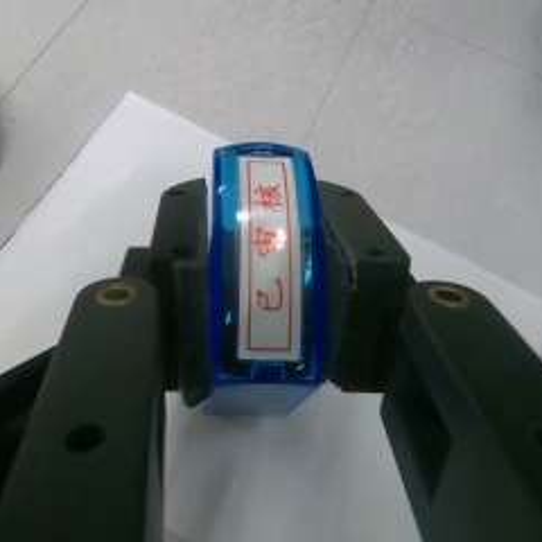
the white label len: 0.042 metres
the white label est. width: 0.011 metres
